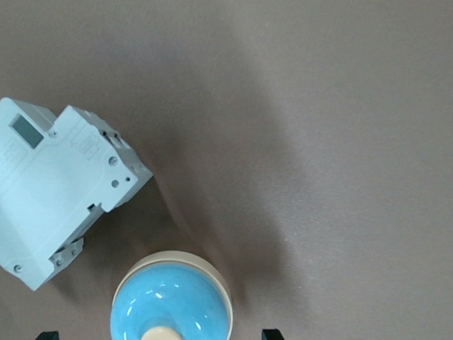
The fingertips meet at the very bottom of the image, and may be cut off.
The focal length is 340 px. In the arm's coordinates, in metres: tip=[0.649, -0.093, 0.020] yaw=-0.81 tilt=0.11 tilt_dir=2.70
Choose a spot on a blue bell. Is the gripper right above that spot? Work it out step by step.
Blue bell: pixel (170, 318)
Where the gripper would land: (160, 335)
Error right in the image ≈ 0.006 m
Error up in the image ≈ 0.015 m
Image right, in the arm's axes = (cos(yaw), sin(yaw)) = (cos(-0.81), sin(-0.81)) = (0.689, -0.724)
Image up, in the arm's axes = (-sin(yaw), cos(yaw)) = (0.724, 0.689)
Move = error right × image right + error up × image up = 0.006 × (0.689, -0.724) + 0.015 × (0.724, 0.689) = (0.015, 0.006) m
New position = tip + move = (0.649, -0.093) + (0.015, 0.006) = (0.664, -0.087) m
Length of the move = √(0.015² + 0.006²) = 0.016 m
Lined up (within 0.02 m)? 0.016 < 0.02, so yes
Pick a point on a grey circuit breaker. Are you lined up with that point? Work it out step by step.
Grey circuit breaker: pixel (45, 197)
Where the gripper would land: (160, 335)
Error right in the image ≈ -0.047 m
Error up in the image ≈ 0.068 m
Image right, in the arm's axes = (cos(yaw), sin(yaw)) = (cos(-0.81), sin(-0.81)) = (0.689, -0.724)
Image up, in the arm's axes = (-sin(yaw), cos(yaw)) = (0.724, 0.689)
Move = error right × image right + error up × image up = -0.047 × (0.689, -0.724) + 0.068 × (0.724, 0.689) = (0.017, 0.081) m
New position = tip + move = (0.649, -0.093) + (0.017, 0.081) = (0.666, -0.012) m
Length of the move = √(0.017² + 0.081²) = 0.083 m
Lined up (within 0.02 m)? 0.083 ≥ 0.02, so no
